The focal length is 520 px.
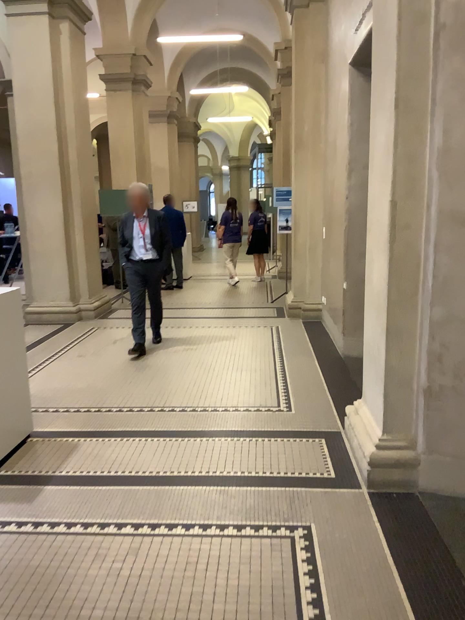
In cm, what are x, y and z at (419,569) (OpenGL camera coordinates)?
(76, -107, -209)

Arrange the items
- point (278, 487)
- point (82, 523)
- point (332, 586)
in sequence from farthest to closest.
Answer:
point (278, 487)
point (82, 523)
point (332, 586)

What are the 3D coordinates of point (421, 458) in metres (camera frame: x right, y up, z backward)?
(0.99, -0.81, -2.69)

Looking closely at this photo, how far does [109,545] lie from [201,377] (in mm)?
2333

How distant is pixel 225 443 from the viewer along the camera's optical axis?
3.26 m

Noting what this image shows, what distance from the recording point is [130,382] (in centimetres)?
446

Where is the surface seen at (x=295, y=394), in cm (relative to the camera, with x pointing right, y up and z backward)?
(50, -72, -407)

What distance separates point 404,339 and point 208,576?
1446 millimetres

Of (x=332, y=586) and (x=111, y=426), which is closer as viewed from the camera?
(x=332, y=586)

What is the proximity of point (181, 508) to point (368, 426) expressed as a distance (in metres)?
1.15

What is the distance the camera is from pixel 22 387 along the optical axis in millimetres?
3230

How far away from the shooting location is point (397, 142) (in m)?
2.46

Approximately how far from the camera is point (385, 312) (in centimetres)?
262

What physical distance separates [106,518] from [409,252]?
196 cm

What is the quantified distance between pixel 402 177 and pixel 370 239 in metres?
0.34

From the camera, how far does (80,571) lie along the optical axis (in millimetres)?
2115

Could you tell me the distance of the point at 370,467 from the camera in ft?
8.96

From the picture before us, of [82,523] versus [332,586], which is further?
[82,523]

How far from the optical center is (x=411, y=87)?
2.43m

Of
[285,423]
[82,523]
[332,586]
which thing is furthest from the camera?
[285,423]

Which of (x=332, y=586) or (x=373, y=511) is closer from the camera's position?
(x=332, y=586)

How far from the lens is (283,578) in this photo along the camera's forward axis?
205cm

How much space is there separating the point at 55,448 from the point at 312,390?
1998 millimetres
